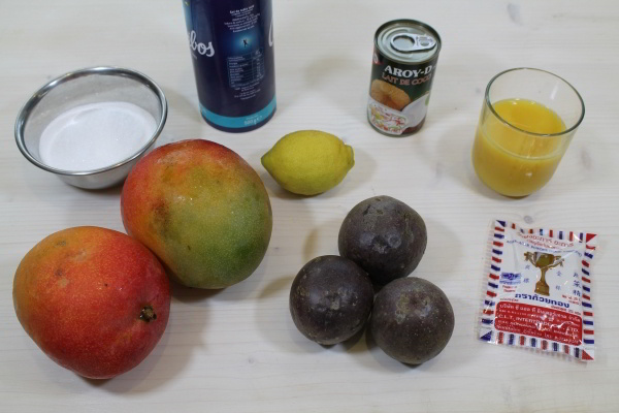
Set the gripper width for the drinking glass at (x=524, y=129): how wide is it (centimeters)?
6.9 cm
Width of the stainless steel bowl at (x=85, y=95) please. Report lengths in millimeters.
123 mm
